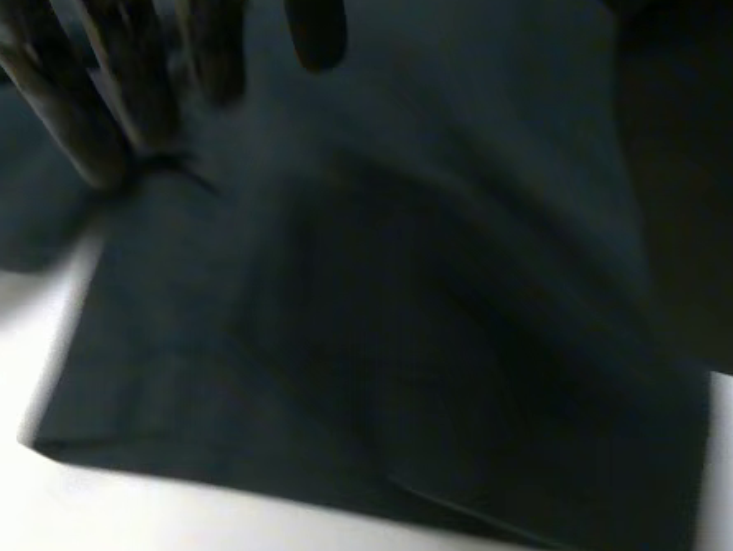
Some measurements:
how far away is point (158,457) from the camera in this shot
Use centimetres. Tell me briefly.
Seen from the camera, point (158,457) lies at a depth of 26.6 cm.
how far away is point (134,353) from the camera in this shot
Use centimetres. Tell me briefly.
Seen from the camera, point (134,353) lies at a depth of 29.8 cm.
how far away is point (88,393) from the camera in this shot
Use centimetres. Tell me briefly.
Seen from the camera, point (88,393) lies at a depth of 29.7 cm.
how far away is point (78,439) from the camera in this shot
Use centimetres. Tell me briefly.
Seen from the camera, point (78,439) lies at a depth of 28.7 cm.
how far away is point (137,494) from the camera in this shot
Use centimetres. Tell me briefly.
Seen from the camera, point (137,494) lies at a depth of 26.3 cm.
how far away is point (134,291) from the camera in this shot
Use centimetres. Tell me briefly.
Seen from the camera, point (134,291) lies at a depth of 31.7 cm.
